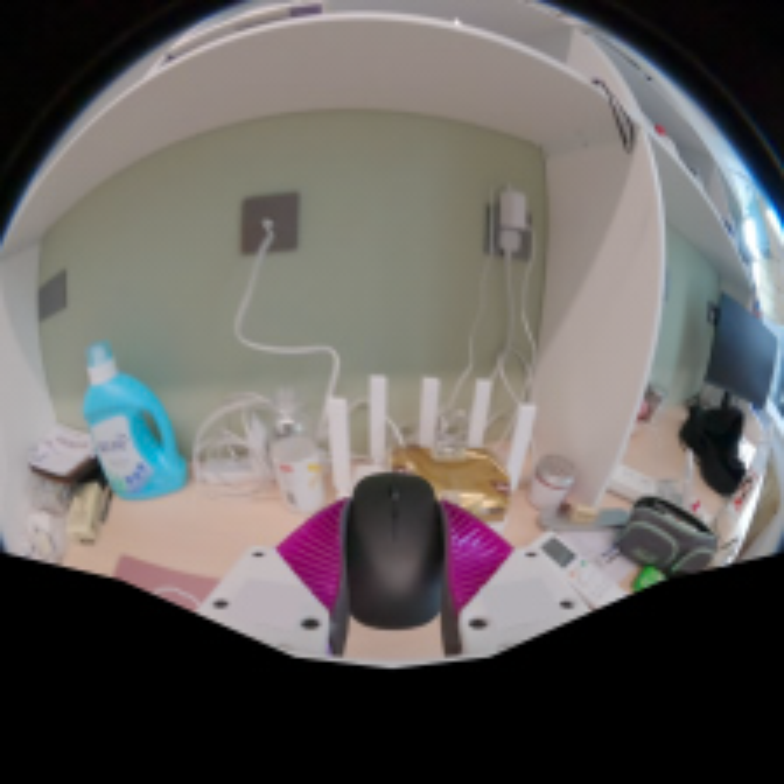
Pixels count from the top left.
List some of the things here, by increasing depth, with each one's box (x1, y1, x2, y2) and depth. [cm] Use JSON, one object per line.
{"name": "white remote control", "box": [528, 532, 626, 609], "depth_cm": 27.7}
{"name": "gold foil bag", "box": [392, 444, 511, 522], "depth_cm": 35.8}
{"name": "white power adapter", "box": [497, 186, 528, 256], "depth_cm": 38.8}
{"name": "white jar", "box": [528, 455, 574, 511], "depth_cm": 39.4}
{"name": "white remote control", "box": [609, 466, 658, 500], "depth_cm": 41.5}

